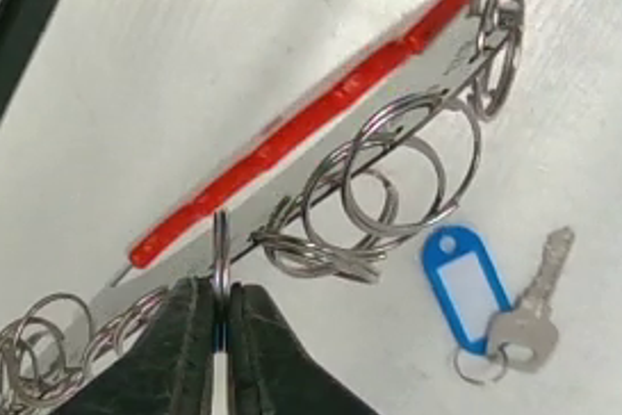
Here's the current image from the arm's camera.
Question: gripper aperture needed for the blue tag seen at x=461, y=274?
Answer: ~0.9in

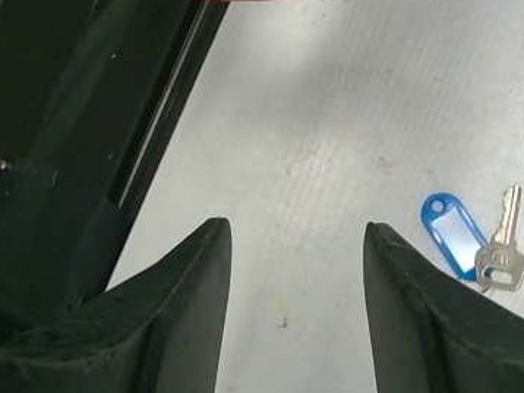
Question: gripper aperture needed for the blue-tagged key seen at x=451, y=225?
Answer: ~0.9in

